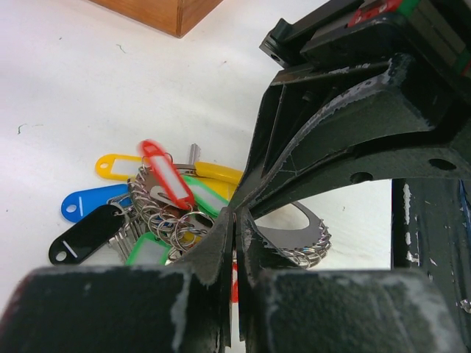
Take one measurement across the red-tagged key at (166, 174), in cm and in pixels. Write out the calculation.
Real size ≈ 1.3 cm
Edge pixels: (157, 180), (175, 169)
Apparent size = √((175 − 157)² + (180 − 169)²) = 21 px
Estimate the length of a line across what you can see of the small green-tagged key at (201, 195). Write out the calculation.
Real size ≈ 1.3 cm
Edge pixels: (196, 203), (208, 187)
Apparent size = √((208 − 196)² + (203 − 187)²) = 20 px
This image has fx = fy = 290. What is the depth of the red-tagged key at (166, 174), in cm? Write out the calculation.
Depth = focal length × real size ÷ apparent size = 290 × 1.3 ÷ 21 = 18.0 cm
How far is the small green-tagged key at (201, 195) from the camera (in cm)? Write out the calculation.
Depth = focal length × real size ÷ apparent size = 290 × 1.3 ÷ 20 = 18.9 cm
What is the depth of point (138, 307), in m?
0.031
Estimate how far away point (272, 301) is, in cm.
3.1
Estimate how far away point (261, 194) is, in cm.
14.6
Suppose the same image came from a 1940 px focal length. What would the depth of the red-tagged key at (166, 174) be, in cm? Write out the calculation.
Depth = focal length × real size ÷ apparent size = 1940 × 1.3 ÷ 21 = 120.1 cm
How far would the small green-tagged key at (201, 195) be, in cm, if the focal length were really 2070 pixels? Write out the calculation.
Depth = focal length × real size ÷ apparent size = 2070 × 1.3 ÷ 20 = 134.6 cm
